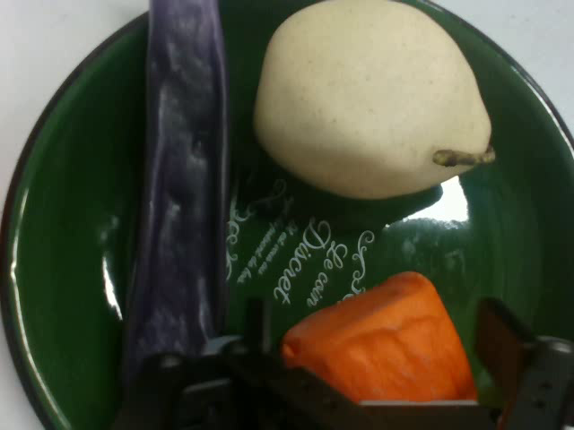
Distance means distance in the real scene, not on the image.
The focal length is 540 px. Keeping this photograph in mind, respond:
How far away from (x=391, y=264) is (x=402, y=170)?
0.177 feet

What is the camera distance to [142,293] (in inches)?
7.11

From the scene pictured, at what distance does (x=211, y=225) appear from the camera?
0.188 metres

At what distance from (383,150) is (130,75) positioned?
105mm

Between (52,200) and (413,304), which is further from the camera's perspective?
(52,200)

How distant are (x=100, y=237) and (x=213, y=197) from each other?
0.061 m

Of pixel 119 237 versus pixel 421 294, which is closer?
pixel 421 294

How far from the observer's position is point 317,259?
226 mm

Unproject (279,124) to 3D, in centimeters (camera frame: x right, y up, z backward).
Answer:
(-0.3, 3.1, -19.0)

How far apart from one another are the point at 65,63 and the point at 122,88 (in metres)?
0.048

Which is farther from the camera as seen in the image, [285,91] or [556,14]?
[556,14]

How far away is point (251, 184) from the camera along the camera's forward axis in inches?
9.13

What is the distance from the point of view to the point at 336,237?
22.9cm

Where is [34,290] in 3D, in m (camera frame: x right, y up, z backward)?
(-0.090, -0.027, -0.196)

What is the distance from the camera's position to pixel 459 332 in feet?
0.731

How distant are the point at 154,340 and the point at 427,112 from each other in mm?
118

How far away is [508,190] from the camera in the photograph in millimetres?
228

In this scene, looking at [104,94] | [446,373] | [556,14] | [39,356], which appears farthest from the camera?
[556,14]

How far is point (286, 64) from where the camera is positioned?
0.606 feet

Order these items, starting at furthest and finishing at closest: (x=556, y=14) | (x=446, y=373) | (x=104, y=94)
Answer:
1. (x=556, y=14)
2. (x=104, y=94)
3. (x=446, y=373)

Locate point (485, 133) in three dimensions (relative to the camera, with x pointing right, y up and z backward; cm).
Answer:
(7.2, 2.9, -20.0)

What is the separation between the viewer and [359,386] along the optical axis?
161mm

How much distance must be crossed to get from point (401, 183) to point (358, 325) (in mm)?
57
